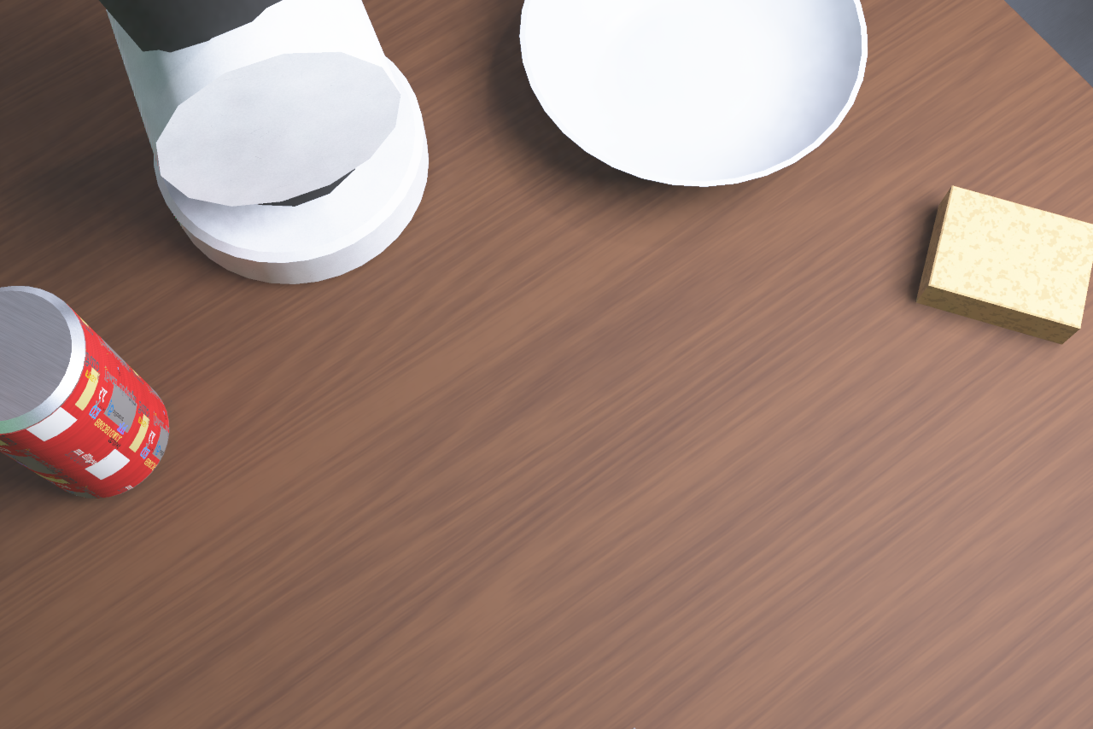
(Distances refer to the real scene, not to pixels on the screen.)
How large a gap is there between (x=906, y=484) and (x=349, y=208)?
0.316m

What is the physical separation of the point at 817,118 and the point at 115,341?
392 mm

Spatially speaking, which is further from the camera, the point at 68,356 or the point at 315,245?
the point at 315,245

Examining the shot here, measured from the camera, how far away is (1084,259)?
1.981 feet

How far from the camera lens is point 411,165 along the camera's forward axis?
0.614 metres

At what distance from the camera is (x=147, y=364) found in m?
0.613

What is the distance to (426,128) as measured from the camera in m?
0.660

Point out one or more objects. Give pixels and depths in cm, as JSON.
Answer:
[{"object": "can", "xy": [73, 400], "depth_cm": 48.8}, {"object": "bowl", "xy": [695, 81], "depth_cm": 66.5}]

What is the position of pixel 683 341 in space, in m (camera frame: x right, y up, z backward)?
(0.072, 0.012, -0.616)

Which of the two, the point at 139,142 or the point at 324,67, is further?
the point at 139,142

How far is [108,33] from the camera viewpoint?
683 mm

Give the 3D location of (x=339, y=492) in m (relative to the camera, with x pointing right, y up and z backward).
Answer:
(-0.104, -0.064, -0.590)

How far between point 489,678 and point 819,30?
394 mm

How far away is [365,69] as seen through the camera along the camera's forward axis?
19.44 inches

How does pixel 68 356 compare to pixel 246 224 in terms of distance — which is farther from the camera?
pixel 246 224

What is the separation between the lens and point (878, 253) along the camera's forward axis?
63.2 centimetres

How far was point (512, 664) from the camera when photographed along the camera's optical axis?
56.0 centimetres

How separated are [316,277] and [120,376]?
0.125 metres
